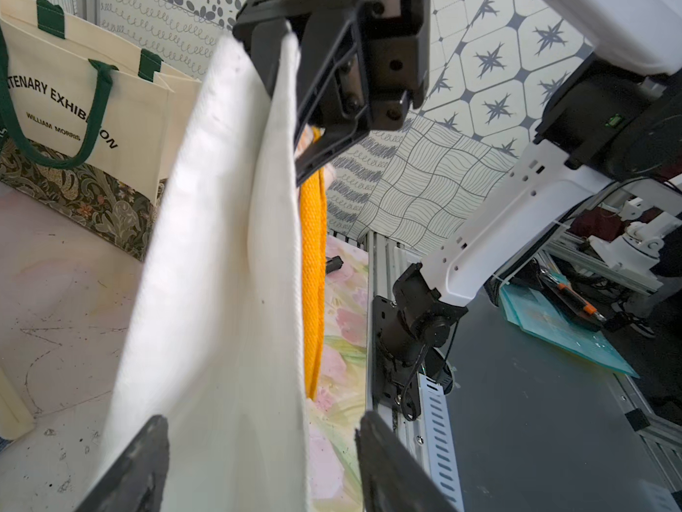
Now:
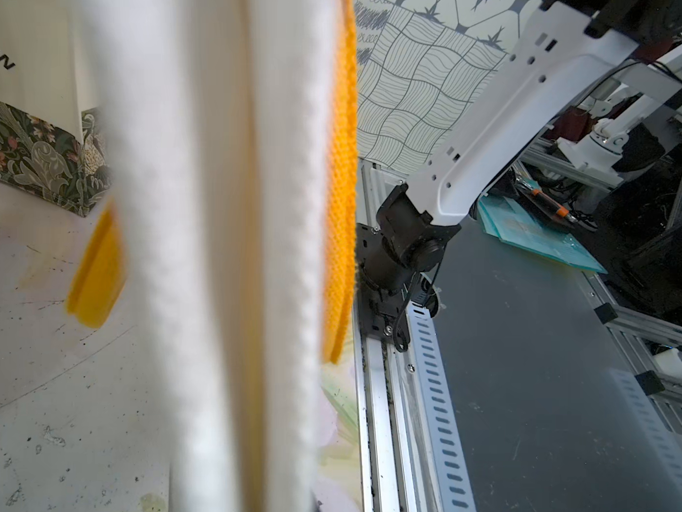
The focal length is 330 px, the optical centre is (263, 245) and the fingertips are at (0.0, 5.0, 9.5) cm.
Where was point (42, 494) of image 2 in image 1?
[85, 488]
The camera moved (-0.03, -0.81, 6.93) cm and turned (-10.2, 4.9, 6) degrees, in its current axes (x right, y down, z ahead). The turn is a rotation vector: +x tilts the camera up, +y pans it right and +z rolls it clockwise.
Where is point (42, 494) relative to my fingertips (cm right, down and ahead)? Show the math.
Match in image 1: (85, 488)
Lens distortion: small
Corrected for the turn = (85, 488) rotated by (10.2, -4.9, -6) degrees = (92, 432)
Parallax in y = 432 - 494 = -62 px
Pixels from centre = 432 - 245 = 187 px
Depth = (focal length · move down - pixels from centre · move ahead) / parallax = (330 · (-0.81) - 187 · 6.93) / (-62) = (-267.3 - 1295.91) / (-62) = -1563.21 / (-62) = 25.2 cm
Right of the camera ≈ -16.9 cm
Down from the camera ≈ 17.8 cm
Offset = (right, down, depth) - fingertips = (-16.9, 17.8, 25.2) - (0.0, 5.0, 9.5) = (-16.9, 12.8, 15.7) cm
Between the fingers? no
